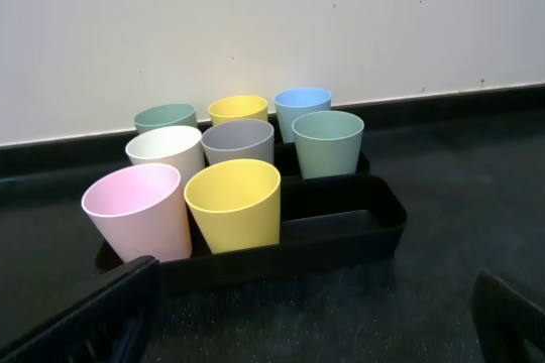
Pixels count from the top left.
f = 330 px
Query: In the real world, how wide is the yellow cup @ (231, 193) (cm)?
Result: 6.4 centimetres
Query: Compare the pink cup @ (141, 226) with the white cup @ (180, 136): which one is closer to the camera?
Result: The pink cup sits closer.
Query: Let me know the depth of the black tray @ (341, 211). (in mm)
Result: It's 351 millimetres away.
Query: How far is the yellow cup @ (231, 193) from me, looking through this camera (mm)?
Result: Around 287 millimetres.
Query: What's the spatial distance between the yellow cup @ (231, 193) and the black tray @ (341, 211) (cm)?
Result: Estimated: 12.4 centimetres.
